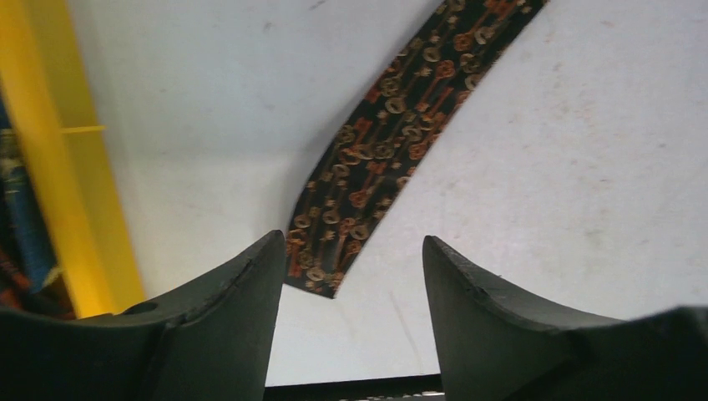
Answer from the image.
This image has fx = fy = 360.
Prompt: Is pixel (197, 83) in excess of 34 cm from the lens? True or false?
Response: False

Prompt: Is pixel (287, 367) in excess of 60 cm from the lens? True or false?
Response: False

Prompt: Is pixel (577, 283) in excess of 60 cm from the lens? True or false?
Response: False

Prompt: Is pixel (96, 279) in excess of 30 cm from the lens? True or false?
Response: False

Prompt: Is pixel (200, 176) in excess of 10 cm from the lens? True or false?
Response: True

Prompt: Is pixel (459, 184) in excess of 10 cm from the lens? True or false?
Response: True

